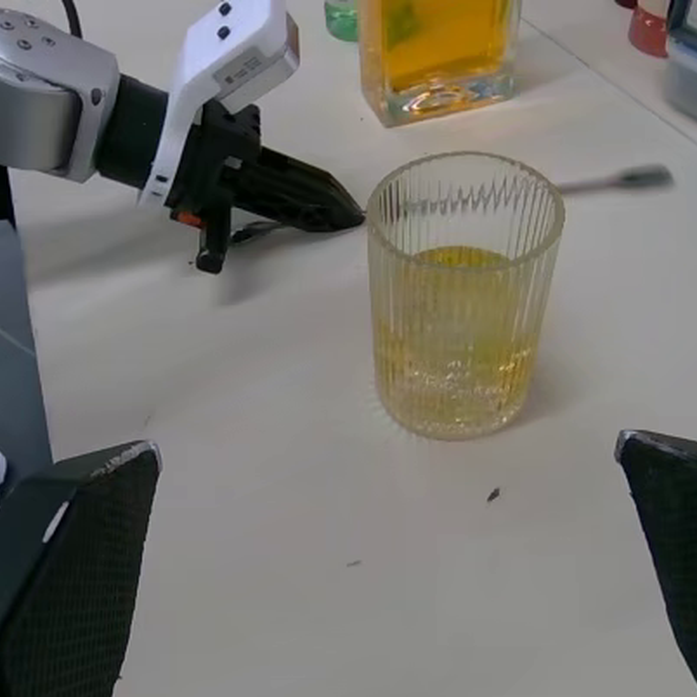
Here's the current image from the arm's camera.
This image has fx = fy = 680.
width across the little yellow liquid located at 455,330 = 6.1 centimetres
